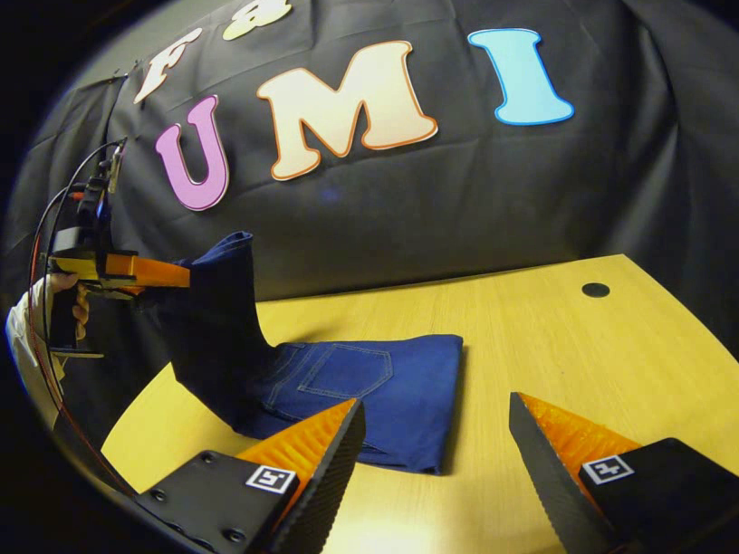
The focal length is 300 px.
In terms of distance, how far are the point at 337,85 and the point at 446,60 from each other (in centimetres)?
23.7

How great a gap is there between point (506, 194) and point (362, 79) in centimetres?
42.2

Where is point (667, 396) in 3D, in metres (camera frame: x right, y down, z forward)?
(0.343, 0.172, 0.174)

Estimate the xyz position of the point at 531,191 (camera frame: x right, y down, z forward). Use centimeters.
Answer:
(32.2, -20.4, 50.2)

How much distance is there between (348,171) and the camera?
1.896ft

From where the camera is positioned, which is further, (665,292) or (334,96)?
(334,96)

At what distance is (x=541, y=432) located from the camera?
0.089m

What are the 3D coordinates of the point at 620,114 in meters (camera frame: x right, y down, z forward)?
(0.518, -0.426, 0.354)

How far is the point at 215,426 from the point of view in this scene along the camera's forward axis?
1.314 ft

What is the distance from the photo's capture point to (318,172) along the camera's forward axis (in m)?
0.593

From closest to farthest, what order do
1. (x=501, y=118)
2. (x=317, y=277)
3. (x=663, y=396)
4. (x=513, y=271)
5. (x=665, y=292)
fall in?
(x=663, y=396), (x=665, y=292), (x=501, y=118), (x=513, y=271), (x=317, y=277)

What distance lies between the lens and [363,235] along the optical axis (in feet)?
2.125

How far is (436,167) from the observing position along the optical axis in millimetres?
533

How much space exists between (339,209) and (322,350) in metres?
0.342

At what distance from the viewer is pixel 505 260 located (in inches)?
23.31

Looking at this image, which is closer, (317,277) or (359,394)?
(359,394)

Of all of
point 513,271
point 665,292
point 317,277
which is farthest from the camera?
point 317,277

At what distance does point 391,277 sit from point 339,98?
0.489 m

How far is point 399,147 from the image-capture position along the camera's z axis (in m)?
0.530

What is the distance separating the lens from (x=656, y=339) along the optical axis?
10.14 inches

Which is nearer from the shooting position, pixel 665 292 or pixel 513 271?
pixel 665 292

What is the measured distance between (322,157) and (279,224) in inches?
8.50

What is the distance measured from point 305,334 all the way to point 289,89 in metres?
0.634
